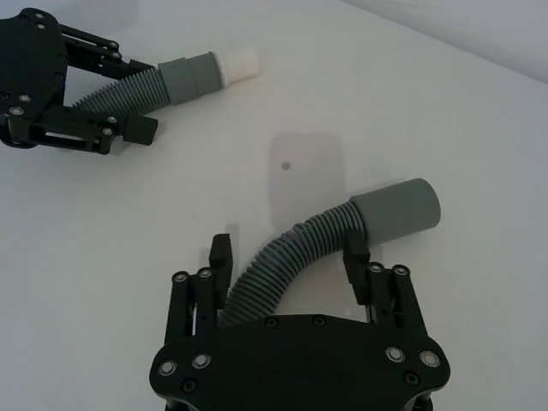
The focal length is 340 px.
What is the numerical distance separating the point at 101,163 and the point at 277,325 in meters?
0.136

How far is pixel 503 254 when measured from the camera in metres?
0.141

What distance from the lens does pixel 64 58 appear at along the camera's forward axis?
16.2 centimetres

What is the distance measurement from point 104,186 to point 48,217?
3.3 cm

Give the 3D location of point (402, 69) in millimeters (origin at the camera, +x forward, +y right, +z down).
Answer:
(185, 71, -75)

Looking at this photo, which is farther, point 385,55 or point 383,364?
point 385,55

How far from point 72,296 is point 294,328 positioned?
0.372ft

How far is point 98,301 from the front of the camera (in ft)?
0.510

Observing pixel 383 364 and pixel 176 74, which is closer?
pixel 383 364

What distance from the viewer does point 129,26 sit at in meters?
0.223

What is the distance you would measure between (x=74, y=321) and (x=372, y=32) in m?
0.222

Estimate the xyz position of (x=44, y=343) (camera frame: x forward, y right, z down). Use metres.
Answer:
(0.151, -0.103, 0.063)

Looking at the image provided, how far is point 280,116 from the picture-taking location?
182mm

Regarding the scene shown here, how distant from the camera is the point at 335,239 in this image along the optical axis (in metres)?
0.157

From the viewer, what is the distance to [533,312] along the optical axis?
5.21 inches

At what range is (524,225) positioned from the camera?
145 millimetres

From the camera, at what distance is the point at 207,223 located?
163mm

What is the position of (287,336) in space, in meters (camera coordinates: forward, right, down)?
(0.105, 0.005, 0.041)

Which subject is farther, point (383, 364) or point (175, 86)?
point (175, 86)

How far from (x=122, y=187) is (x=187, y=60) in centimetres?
7.6

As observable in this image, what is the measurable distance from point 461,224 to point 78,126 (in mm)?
179
